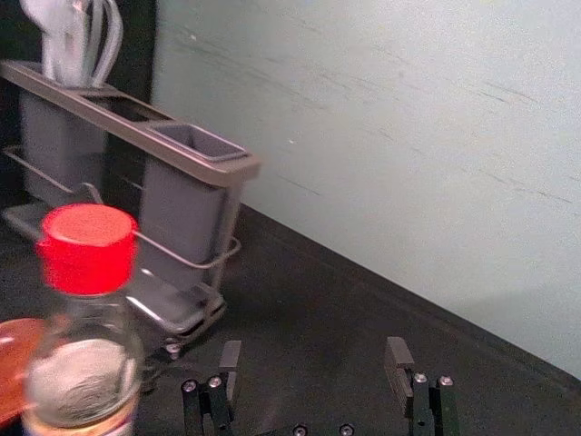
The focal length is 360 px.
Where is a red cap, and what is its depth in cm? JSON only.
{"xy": [87, 250], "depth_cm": 11.7}
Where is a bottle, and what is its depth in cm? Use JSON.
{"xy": [83, 374], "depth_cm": 13.8}
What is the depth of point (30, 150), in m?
0.326
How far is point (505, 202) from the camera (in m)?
0.672
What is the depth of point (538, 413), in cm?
36.2
